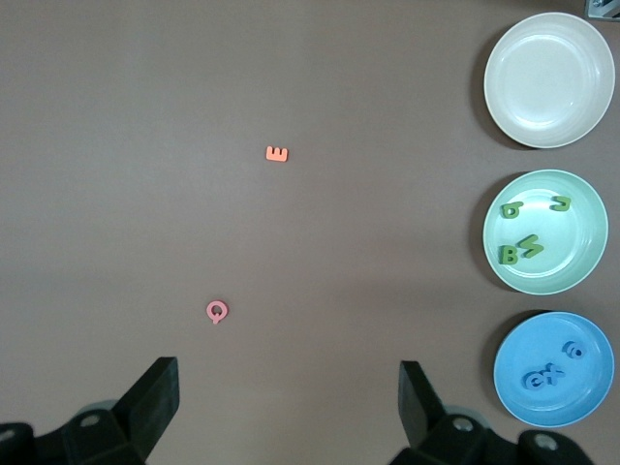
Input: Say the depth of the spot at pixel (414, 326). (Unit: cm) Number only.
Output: 62.2
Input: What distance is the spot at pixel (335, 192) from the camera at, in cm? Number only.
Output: 59.8
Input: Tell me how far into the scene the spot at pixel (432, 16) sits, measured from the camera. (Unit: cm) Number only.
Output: 57.1
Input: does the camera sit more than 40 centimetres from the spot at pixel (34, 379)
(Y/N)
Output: Y
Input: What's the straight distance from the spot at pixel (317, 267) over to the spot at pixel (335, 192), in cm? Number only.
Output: 12.5
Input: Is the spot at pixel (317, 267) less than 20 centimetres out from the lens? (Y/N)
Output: N
